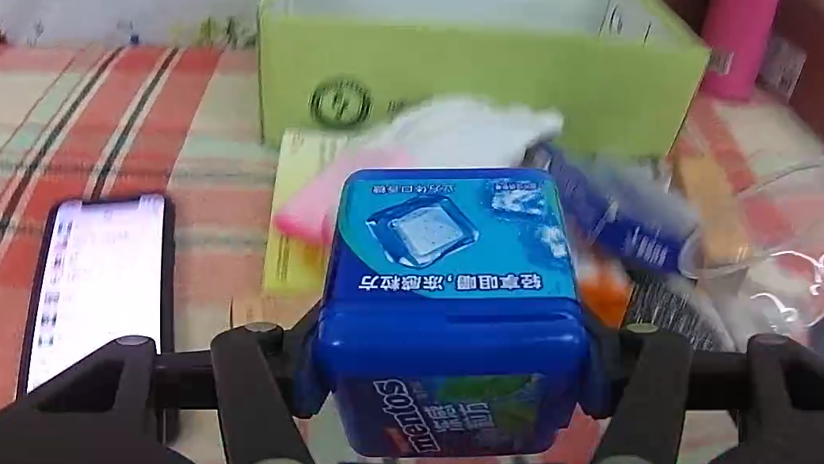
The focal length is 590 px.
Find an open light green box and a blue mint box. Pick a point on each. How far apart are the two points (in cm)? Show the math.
Open light green box: pixel (474, 75), depth: about 33.7 cm
Blue mint box: pixel (452, 294), depth: about 11.3 cm
Difference in the image plane: about 7.5 cm
Depth difference = 33.7 - 11.3 = 22.4 cm
Straight-line distance = sqrt(difference in the image plane^2 + depth difference^2) = sqrt(7.5^2 + 22.4^2) = 23.6 cm
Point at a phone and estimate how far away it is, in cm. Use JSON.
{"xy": [101, 281], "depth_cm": 23.8}
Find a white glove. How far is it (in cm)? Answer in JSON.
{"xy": [474, 130], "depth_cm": 30.2}
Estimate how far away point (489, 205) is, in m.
0.132
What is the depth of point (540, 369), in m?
0.108
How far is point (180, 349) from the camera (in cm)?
22.8
